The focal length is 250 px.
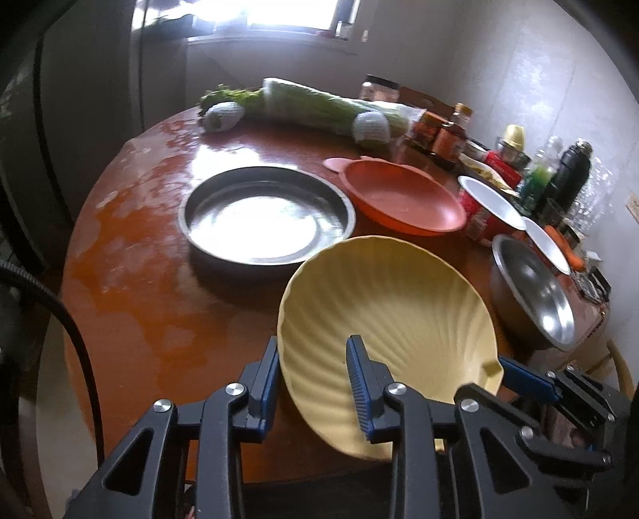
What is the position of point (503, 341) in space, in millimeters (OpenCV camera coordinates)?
(169, 57, 171)

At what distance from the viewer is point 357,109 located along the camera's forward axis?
1.136 feet

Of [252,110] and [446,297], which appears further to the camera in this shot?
[252,110]

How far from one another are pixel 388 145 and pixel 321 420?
0.49m

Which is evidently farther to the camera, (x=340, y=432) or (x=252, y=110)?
(x=252, y=110)

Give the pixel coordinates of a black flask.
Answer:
(567,176)

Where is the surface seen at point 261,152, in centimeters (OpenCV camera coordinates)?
(-7.4, -17.0, 29.1)

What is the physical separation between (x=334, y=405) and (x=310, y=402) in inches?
0.52

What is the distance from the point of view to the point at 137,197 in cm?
19.4

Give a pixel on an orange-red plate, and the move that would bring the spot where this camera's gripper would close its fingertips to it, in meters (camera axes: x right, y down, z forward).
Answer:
(403, 200), offset (0.104, -0.129, 0.140)

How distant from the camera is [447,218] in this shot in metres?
0.25

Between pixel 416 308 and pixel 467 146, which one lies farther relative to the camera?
pixel 467 146

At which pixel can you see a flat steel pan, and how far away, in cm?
(264, 216), 20.2 cm

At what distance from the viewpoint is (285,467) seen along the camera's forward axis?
0.309 ft

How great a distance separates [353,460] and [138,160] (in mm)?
397

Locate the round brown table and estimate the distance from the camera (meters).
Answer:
(152, 288), 0.139 meters

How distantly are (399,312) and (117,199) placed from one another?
0.29m

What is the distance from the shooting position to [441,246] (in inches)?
9.19

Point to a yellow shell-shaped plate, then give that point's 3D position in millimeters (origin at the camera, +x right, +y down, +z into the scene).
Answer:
[391,311], at (50, 22, 159)

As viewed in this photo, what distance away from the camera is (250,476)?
87 mm

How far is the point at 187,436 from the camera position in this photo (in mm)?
61

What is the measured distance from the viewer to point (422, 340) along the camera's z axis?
148 millimetres
